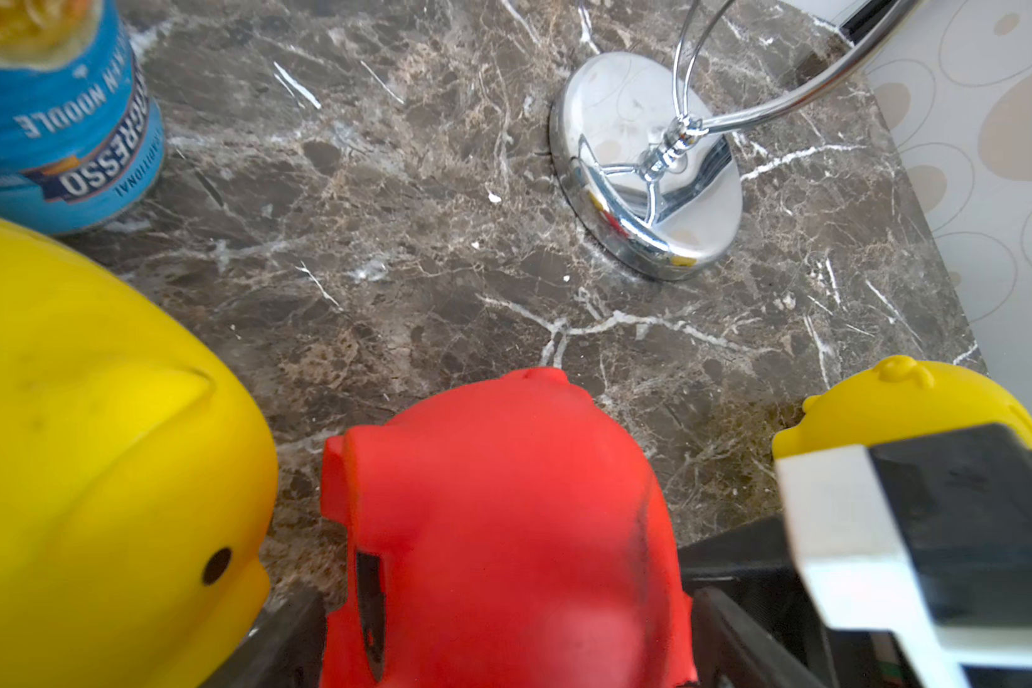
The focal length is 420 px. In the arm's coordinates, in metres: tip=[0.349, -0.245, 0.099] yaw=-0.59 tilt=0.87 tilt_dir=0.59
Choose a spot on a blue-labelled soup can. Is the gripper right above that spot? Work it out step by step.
Blue-labelled soup can: pixel (35, 127)
Spot straight below the gripper: (416, 575)
Gap right in the image: about -0.123 m
Gap up in the image: about 0.115 m
Image right, in the arm's axes = (cos(yaw), sin(yaw)) = (cos(-0.59), sin(-0.59)) = (0.831, -0.556)
Image up, in the arm's axes = (-sin(yaw), cos(yaw)) = (0.556, 0.831)
Move = gap right * image right + gap up * image up = -0.123 * (0.831, -0.556) + 0.115 * (0.556, 0.831) = (-0.038, 0.164) m
Goal = tip + move = (0.349, -0.245) + (-0.038, 0.164) = (0.311, -0.081) m
Distance to move = sqrt((-0.038)^2 + 0.164^2) = 0.168 m
Lined up (within 0.02 m)? 0.168 >= 0.02, so no
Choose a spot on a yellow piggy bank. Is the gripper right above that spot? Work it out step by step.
Yellow piggy bank: pixel (93, 450)
Spot straight below the gripper: (416, 575)
Gap right in the image: about -0.071 m
Gap up in the image: about 0.027 m
Image right, in the arm's axes = (cos(yaw), sin(yaw)) = (cos(-0.59), sin(-0.59)) = (0.831, -0.556)
Image up, in the arm's axes = (-sin(yaw), cos(yaw)) = (0.556, 0.831)
Move = gap right * image right + gap up * image up = -0.071 * (0.831, -0.556) + 0.027 * (0.556, 0.831) = (-0.044, 0.062) m
Goal = tip + move = (0.349, -0.245) + (-0.044, 0.062) = (0.305, -0.183) m
Distance to move = sqrt((-0.044)^2 + 0.062^2) = 0.076 m
Lined up (within 0.02 m)? 0.076 >= 0.02, so no
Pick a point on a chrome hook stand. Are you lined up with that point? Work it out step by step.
Chrome hook stand: pixel (650, 179)
Spot straight below the gripper: (416, 575)
Gap right in the image: about 0.122 m
Gap up in the image: about 0.204 m
Image right, in the arm's axes = (cos(yaw), sin(yaw)) = (cos(-0.59), sin(-0.59)) = (0.831, -0.556)
Image up, in the arm's axes = (-sin(yaw), cos(yaw)) = (0.556, 0.831)
Move = gap right * image right + gap up * image up = 0.122 * (0.831, -0.556) + 0.204 * (0.556, 0.831) = (0.215, 0.102) m
Goal = tip + move = (0.349, -0.245) + (0.215, 0.102) = (0.564, -0.143) m
Distance to move = sqrt(0.215^2 + 0.102^2) = 0.238 m
Lined up (within 0.02 m)? 0.238 >= 0.02, so no
